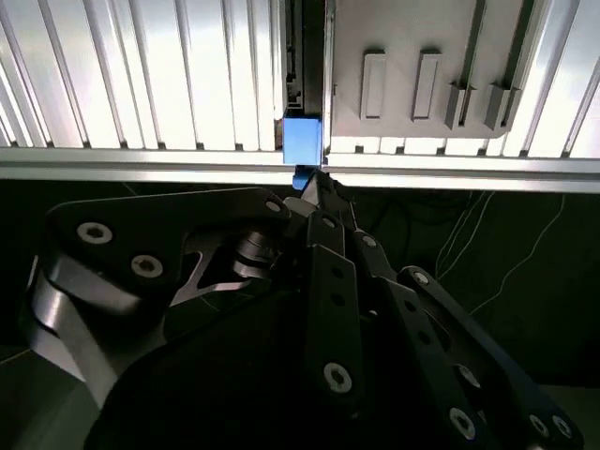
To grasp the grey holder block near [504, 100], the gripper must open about 0.021 m.
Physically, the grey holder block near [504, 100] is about 0.032 m in length.
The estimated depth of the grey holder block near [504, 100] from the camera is 0.304 m.
